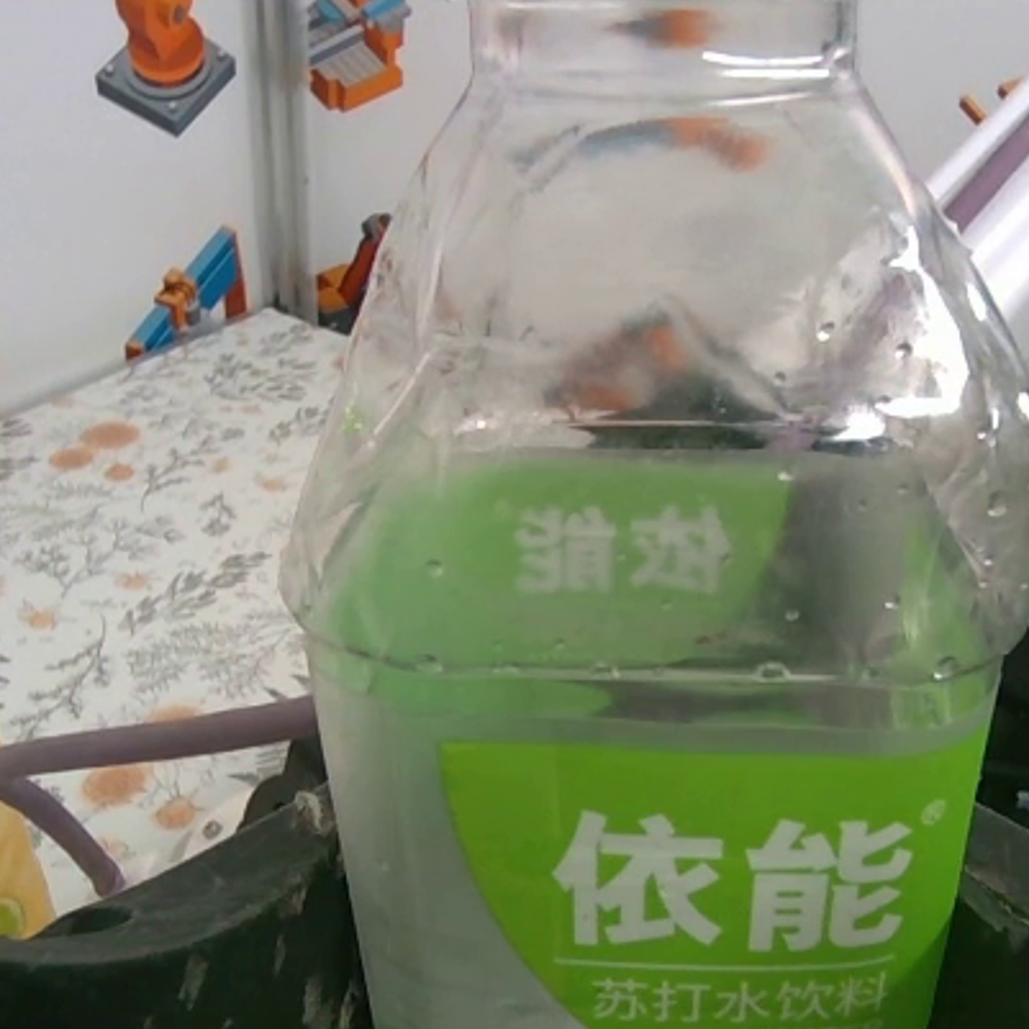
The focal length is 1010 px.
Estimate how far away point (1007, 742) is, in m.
0.562
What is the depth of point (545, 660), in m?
0.071
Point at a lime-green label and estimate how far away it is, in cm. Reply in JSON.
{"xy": [735, 912], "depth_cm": 7.7}
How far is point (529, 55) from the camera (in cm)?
7.5
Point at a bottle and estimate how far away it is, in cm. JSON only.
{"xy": [665, 540], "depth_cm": 6.9}
